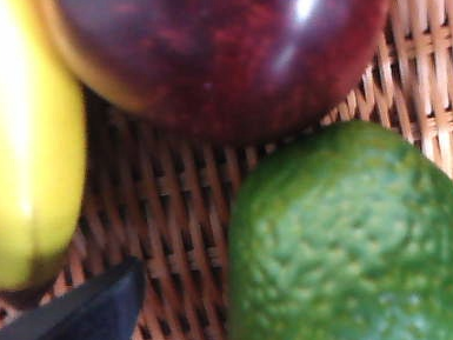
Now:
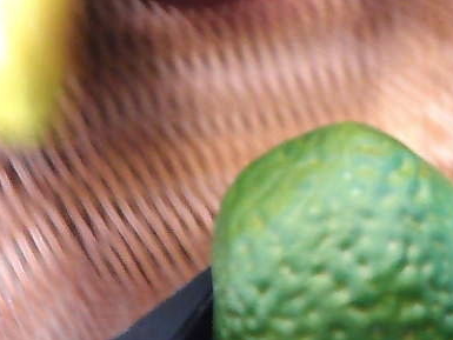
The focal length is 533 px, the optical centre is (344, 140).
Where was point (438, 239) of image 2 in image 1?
moved
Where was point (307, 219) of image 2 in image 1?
moved
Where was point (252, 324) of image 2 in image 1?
moved
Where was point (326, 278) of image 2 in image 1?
moved
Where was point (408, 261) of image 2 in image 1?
moved
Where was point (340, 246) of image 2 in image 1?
moved
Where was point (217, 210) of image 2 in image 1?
hidden
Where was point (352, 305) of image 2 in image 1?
moved
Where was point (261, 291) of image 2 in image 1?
moved
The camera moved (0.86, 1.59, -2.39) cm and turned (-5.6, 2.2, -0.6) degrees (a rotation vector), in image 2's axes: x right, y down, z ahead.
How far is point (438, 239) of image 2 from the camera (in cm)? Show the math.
Match in image 1: it moved, so can't triangulate
Depth ≈ 8.4 cm
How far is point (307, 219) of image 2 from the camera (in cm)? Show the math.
Match in image 1: it moved, so can't triangulate
Depth ≈ 8.1 cm
